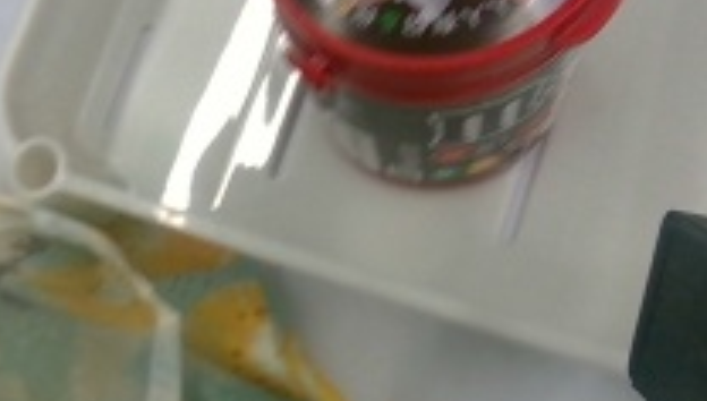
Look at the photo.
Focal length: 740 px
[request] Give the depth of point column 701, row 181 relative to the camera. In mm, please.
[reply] ~195 millimetres
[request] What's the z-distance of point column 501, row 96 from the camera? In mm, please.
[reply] ~143 millimetres
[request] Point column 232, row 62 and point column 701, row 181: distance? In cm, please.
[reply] ~12.9 centimetres
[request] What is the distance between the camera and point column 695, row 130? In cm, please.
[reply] ~19.9 centimetres
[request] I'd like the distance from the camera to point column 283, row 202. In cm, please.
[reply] ~20.8 centimetres
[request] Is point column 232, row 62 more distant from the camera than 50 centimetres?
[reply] no
